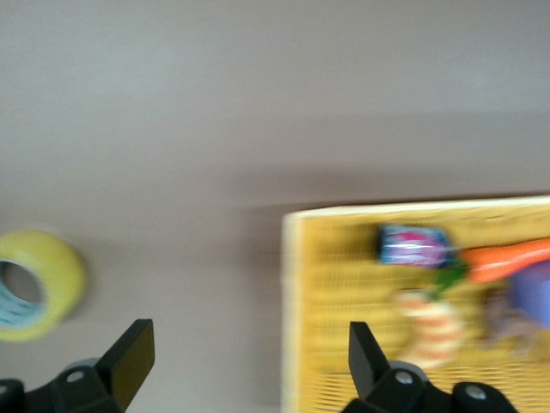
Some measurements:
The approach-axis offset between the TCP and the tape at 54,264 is 19.7 cm.
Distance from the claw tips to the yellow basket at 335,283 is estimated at 26.4 cm.
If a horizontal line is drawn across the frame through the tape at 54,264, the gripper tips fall below it.
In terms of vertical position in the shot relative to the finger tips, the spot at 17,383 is further down.
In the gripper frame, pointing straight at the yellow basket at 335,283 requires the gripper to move down.
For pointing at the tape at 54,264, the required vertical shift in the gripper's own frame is down.
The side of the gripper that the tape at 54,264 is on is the left.
